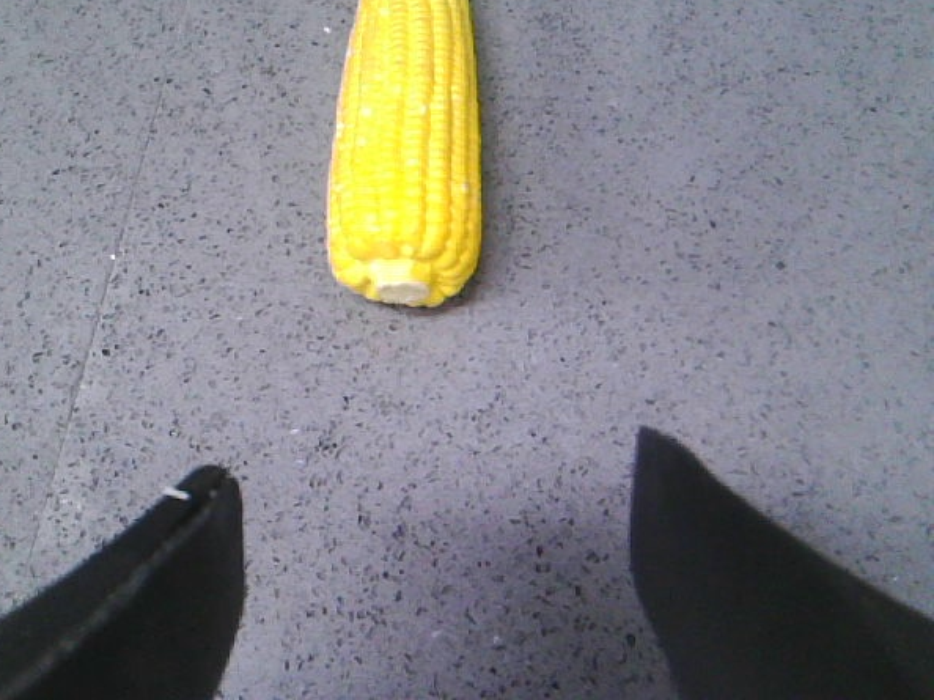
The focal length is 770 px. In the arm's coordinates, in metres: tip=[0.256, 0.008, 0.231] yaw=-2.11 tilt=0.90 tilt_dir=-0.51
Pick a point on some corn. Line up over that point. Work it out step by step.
Corn: pixel (403, 126)
Where the gripper would land: (463, 637)
Error right in the image: about -0.013 m
Error up in the image: about 0.146 m
Image right, in the arm's axes = (cos(yaw), sin(yaw)) = (cos(-2.11), sin(-2.11)) = (-0.513, -0.858)
Image up, in the arm's axes = (-sin(yaw), cos(yaw)) = (0.858, -0.513)
Move = error right * image right + error up * image up = -0.013 * (-0.513, -0.858) + 0.146 * (0.858, -0.513) = (0.132, -0.064) m
New position = tip + move = (0.256, 0.008) + (0.132, -0.064) = (0.388, -0.056) m
Length of the move = sqrt(0.132^2 + (-0.064)^2) = 0.147 m
Lined up before the move (within 0.02 m)? 0.147 >= 0.02, so no
